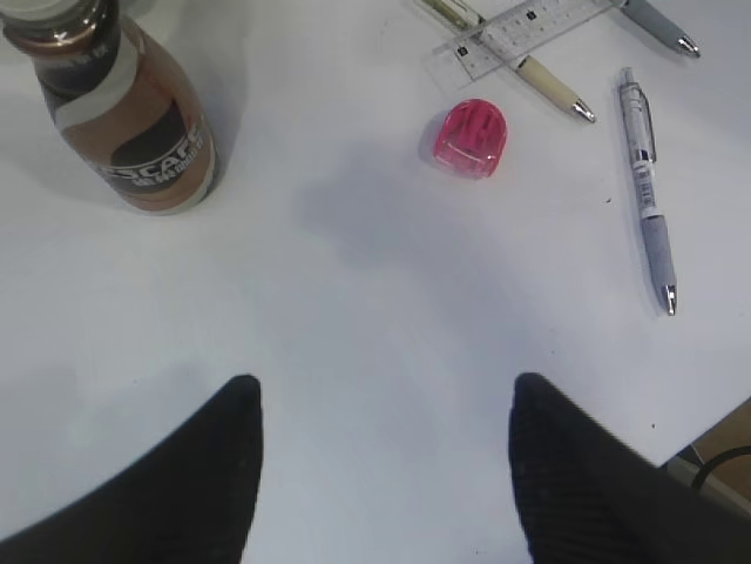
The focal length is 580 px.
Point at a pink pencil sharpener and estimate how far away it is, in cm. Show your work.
Position in the image: (471, 143)
Opposite edges: (458, 173), (488, 102)
Size in pixels = √((488 − 458)² + (173 − 102)²) = 77 px
True size ≈ 4.2 cm
Distance from the camera = focal length × true size ÷ size in pixels = 580 × 4.2 ÷ 77 = 31.6 cm
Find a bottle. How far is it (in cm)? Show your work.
Position in the image: (123, 105)
Opposite edges: (57, 125), (173, 59)
Size in pixels = √((173 − 57)² + (125 − 59)²) = 133 px
True size ≈ 5.2 cm
Distance from the camera = focal length × true size ÷ size in pixels = 580 × 5.2 ÷ 133 = 22.7 cm
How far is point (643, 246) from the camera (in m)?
0.330
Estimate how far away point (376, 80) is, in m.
0.342
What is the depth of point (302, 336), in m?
0.305
